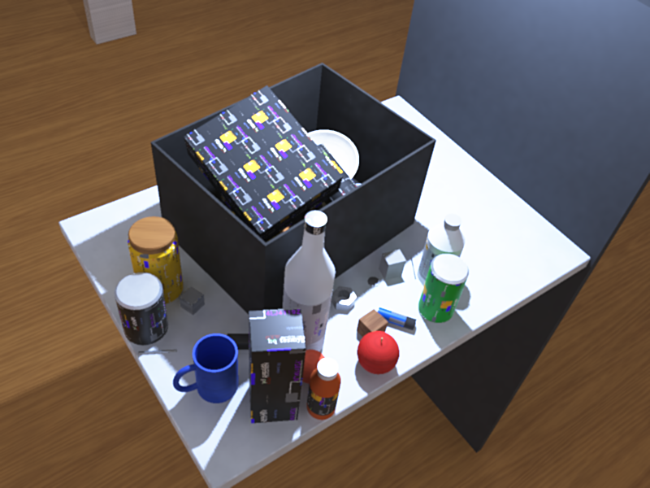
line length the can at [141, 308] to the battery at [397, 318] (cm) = 43.6
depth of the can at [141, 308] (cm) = 100.9
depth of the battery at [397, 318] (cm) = 114.6
